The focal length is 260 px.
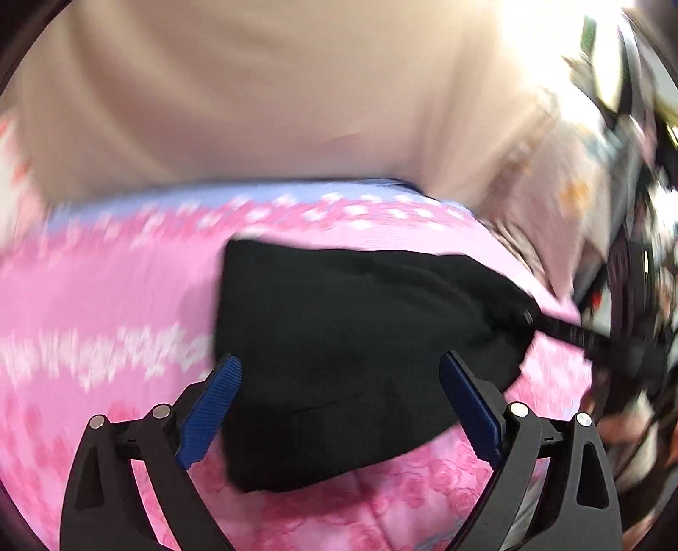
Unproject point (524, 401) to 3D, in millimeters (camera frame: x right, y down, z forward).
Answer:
(228, 144, 241)

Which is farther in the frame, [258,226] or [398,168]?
[398,168]

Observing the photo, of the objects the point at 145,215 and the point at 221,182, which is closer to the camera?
the point at 145,215

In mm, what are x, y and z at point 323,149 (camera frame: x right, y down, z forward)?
(-35, -286, 505)

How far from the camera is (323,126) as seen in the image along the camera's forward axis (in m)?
0.448

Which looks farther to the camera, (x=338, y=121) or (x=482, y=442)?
(x=338, y=121)

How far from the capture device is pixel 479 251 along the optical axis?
1.726 feet

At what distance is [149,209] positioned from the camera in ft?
1.234

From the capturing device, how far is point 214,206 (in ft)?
1.387

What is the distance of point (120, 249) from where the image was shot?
285 millimetres

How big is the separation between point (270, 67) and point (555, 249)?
0.783m

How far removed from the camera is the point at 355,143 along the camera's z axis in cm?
51.3

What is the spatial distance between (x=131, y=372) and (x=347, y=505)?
0.216 meters

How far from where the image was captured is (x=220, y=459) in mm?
149

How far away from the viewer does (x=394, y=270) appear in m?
0.247

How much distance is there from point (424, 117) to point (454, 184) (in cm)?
22.9

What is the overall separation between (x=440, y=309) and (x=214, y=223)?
35.6 cm
